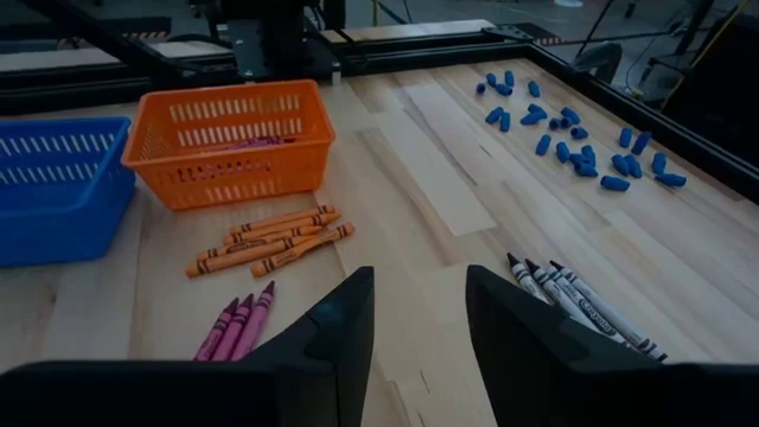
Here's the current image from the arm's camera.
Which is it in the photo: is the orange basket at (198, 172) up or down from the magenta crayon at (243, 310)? up
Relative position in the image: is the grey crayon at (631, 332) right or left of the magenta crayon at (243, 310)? right
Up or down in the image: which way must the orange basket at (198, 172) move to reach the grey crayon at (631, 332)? down
